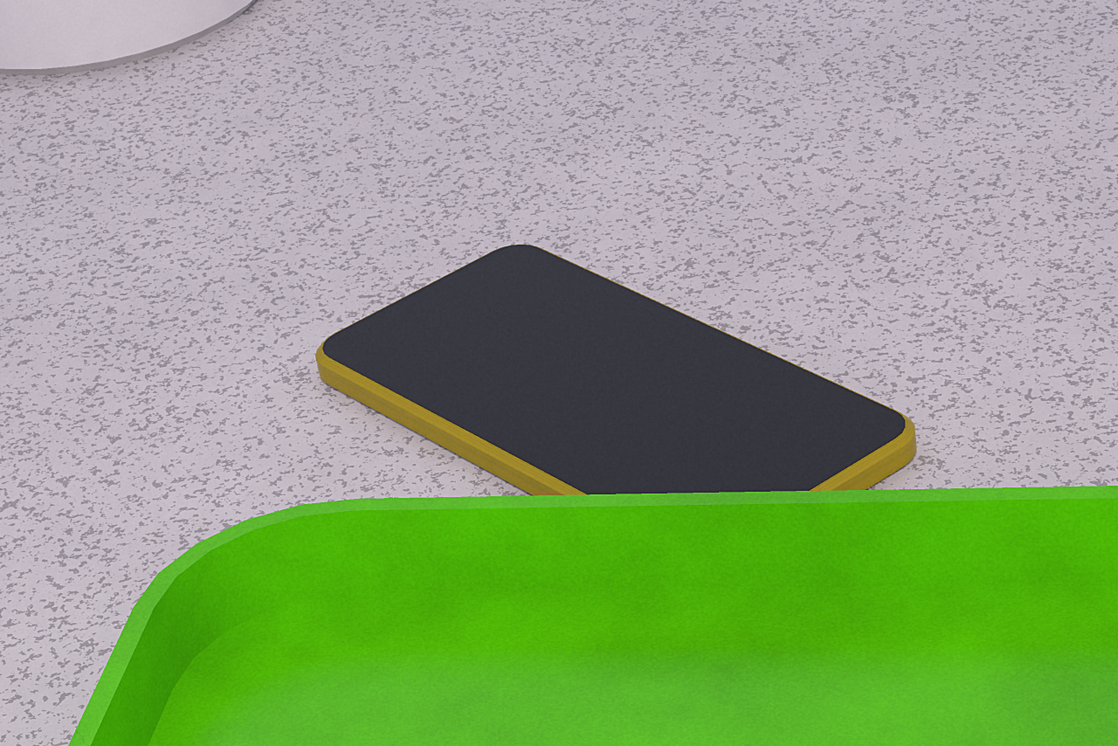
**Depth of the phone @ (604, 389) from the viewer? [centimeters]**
76.4 cm.

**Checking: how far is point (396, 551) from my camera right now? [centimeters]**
70.8 cm.

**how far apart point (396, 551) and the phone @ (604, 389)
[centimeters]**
8.0 cm.

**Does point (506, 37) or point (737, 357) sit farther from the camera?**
Point (506, 37).

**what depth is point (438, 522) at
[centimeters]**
70.2 cm.

